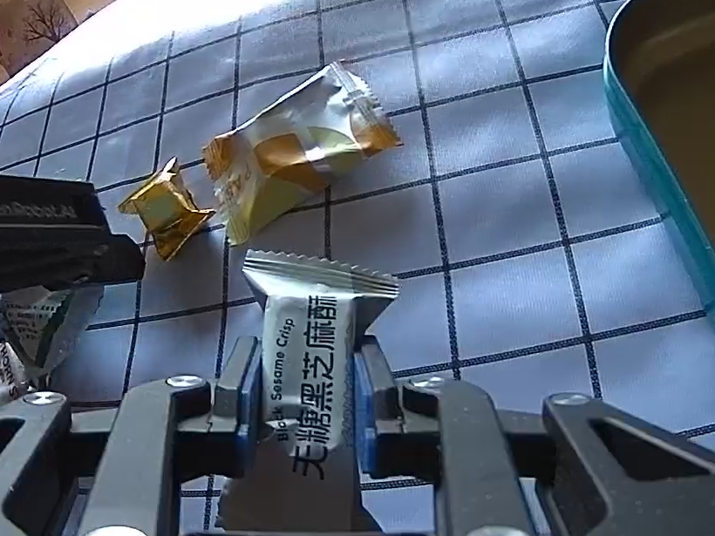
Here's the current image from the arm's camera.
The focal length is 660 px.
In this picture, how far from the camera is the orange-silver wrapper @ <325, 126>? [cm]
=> 24.7 centimeters
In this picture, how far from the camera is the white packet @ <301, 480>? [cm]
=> 11.6 centimeters
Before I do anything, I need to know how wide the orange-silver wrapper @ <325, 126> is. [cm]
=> 3.9 centimeters
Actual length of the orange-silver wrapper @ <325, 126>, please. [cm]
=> 7.3 centimeters
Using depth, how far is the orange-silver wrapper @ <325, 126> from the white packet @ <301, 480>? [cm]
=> 15.4 centimeters
